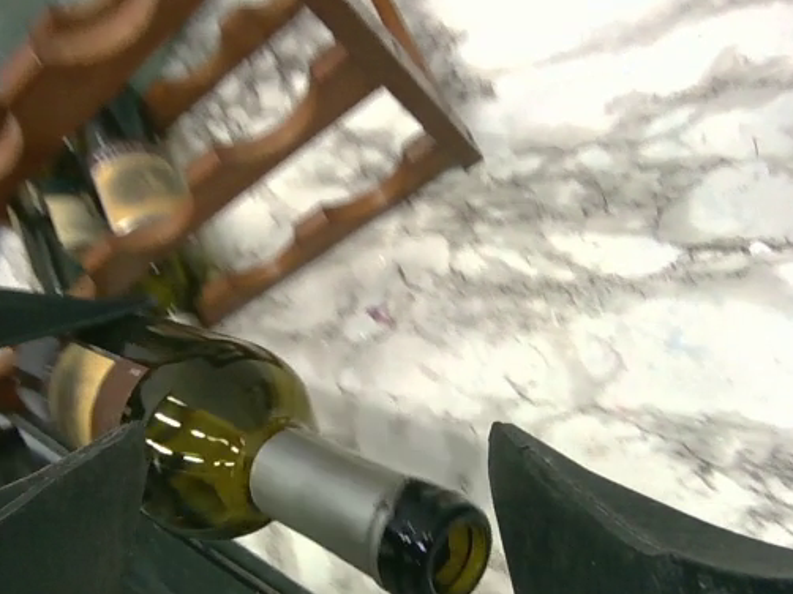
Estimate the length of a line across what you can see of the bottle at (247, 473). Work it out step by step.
Real span ≈ 6.5 cm
Opposite edges: (228, 538), (282, 363)
Span in pixels = √((282 - 228)² + (538 - 363)²) = 183 px
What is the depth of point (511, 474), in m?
0.13
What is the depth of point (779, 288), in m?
0.33
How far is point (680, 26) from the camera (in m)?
0.37
